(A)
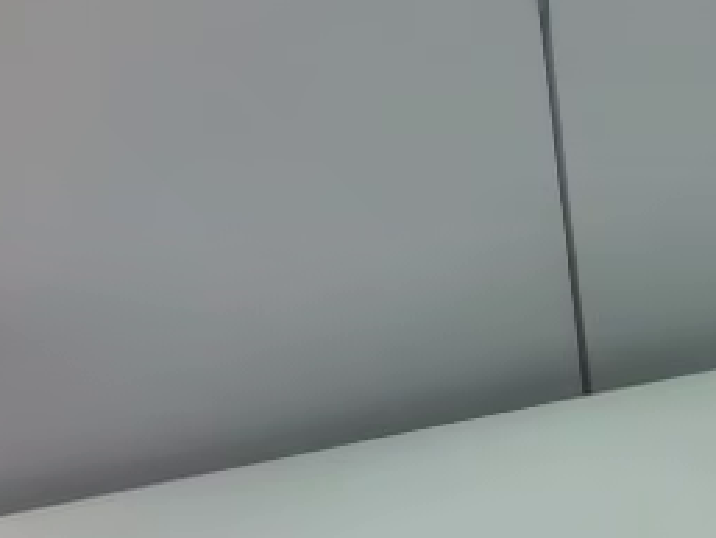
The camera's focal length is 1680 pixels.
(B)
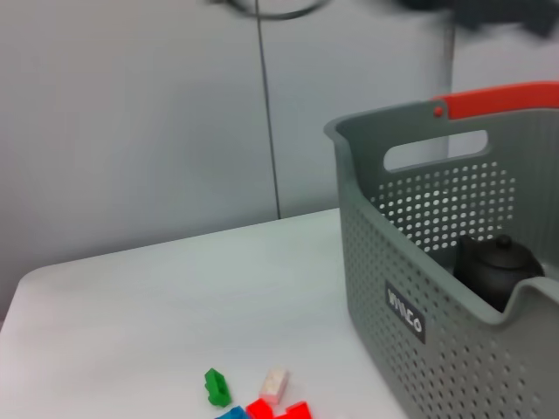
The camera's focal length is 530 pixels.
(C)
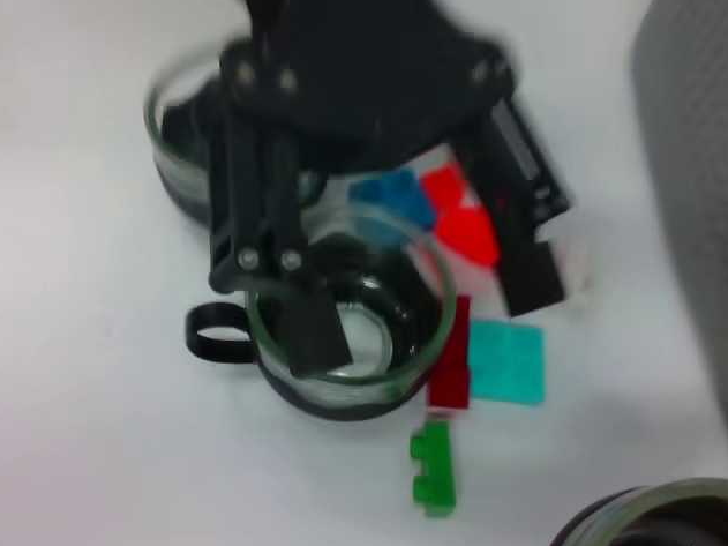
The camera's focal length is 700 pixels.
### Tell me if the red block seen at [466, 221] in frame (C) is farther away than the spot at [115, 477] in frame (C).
yes

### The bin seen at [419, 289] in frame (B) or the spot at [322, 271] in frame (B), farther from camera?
That would be the spot at [322, 271] in frame (B).

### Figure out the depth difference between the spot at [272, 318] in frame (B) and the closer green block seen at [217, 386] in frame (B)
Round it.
0.10 m.

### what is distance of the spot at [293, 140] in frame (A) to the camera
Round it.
It's 0.71 m away.

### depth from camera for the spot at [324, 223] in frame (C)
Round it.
0.28 m.

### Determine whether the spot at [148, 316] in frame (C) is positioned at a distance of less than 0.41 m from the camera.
yes

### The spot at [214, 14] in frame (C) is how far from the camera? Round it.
Roughly 0.38 m.

